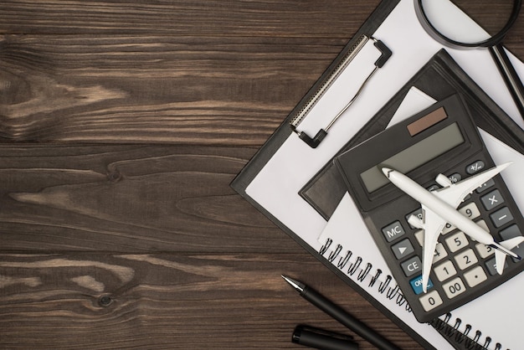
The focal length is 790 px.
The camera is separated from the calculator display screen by 69.0 centimeters.
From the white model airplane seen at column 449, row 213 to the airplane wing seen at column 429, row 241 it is 3.1 centimeters.
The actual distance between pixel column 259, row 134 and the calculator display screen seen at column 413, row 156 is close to 14.3 centimeters.
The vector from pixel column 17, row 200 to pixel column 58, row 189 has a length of 4.0 centimeters.
